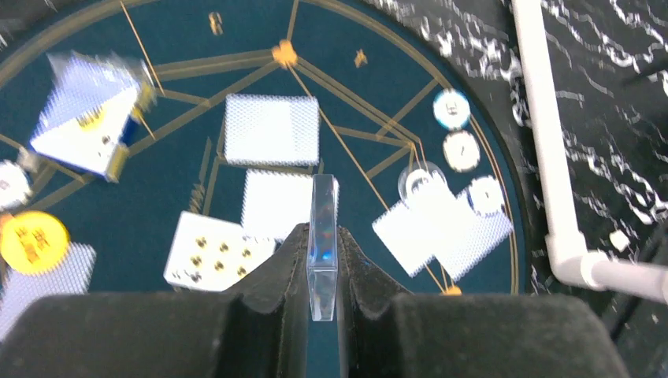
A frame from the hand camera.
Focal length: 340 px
From the camera's point of view, is the yellow chip near [33, 240] or the spot at pixel [529, 171] farther away? Answer in a sentence.
=> Comparing the yellow chip near [33, 240] and the spot at pixel [529, 171], the more distant object is the spot at pixel [529, 171].
If I'm looking through this camera, how far away is the spot at pixel [333, 125]? Tell me briefly.
=> The spot at pixel [333, 125] sits 340 mm from the camera.
What's the camera depth reading for the spot at pixel [198, 104]? Answer in a sentence.
=> Looking through the camera, the spot at pixel [198, 104] is about 324 mm away.
Could you estimate how far the spot at pixel [234, 71] is from the camera? Answer in a sentence.
=> Relative to the camera, the spot at pixel [234, 71] sits at a depth of 331 mm.
Is the camera more than 70 mm away from the spot at pixel [473, 320]? Write 1 for yes and 0 for no.
=> 0
In three-dimensional space, how far apart are the spot at pixel [79, 158] and the yellow chip near [33, 240]? Answer in a sentence.
=> The Euclidean distance from the spot at pixel [79, 158] to the yellow chip near [33, 240] measures 82 mm.
